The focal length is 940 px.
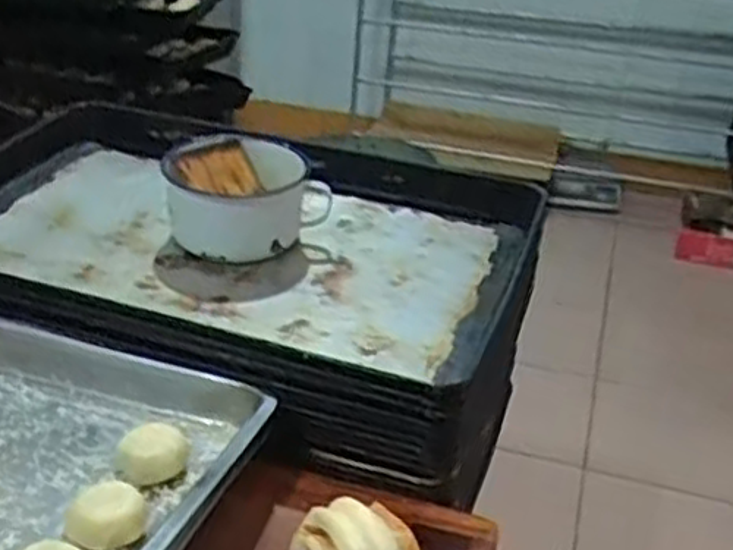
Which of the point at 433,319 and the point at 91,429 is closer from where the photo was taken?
the point at 91,429

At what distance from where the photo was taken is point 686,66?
2.715m

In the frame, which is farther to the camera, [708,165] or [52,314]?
[708,165]

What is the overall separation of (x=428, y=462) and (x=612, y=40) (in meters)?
2.199

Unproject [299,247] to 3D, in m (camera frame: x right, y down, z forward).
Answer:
(-0.071, -0.029, 0.989)

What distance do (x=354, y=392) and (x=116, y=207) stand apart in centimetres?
42.0

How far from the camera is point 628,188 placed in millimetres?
2816

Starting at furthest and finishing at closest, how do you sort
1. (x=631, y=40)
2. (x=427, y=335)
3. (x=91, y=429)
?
(x=631, y=40)
(x=427, y=335)
(x=91, y=429)

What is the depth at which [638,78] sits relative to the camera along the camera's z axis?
275.3cm

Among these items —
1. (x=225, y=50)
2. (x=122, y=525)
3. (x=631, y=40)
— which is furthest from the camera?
(x=631, y=40)

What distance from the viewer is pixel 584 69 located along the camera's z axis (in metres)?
2.804

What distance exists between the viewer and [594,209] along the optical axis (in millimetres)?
2825

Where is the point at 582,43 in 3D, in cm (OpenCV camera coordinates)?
(60.3, -64.7, 274.1)

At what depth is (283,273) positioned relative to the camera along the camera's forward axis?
0.957 metres

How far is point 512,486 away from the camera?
1.782 m

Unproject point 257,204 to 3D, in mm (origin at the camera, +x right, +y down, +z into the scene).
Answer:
(-110, -70, 939)

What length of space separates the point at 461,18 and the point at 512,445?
1.450 m

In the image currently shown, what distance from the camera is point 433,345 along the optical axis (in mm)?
845

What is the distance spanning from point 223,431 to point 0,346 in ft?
0.744

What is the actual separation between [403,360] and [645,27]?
2.047 m

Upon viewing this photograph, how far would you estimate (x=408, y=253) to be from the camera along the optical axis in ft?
3.233

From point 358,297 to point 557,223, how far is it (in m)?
1.953

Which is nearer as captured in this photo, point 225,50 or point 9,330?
point 9,330
